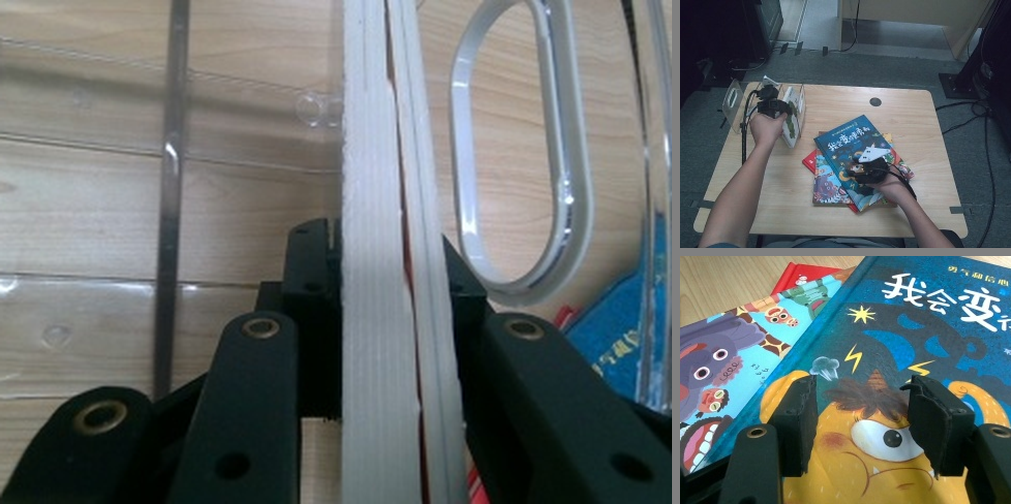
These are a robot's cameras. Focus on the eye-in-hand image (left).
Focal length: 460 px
Query: From the camera's point of view, is the spot at pixel (40, 129) more than 400 mm away? Write 1 for yes and 0 for no.
Result: 0
Query: From the camera's point of view, is the spot at pixel (278, 414) more than 30 mm away? Write 1 for yes and 0 for no.
Result: 1
Query: From the camera's point of view, is the spot at pixel (332, 336) more than 100 mm away? Write 1 for yes and 0 for no.
Result: 0
Query: From the camera's point of view, is the spot at pixel (36, 215) more than 300 mm away? Write 1 for yes and 0 for no.
Result: 0
Query: From the camera's point of view, is the thin white book located at (377, 158) more than 40 mm away? Write 1 for yes and 0 for no.
Result: 1
Query: From the camera's point of view, is the spot at pixel (313, 261) more than 200 mm away? Write 1 for yes and 0 for no.
Result: 0
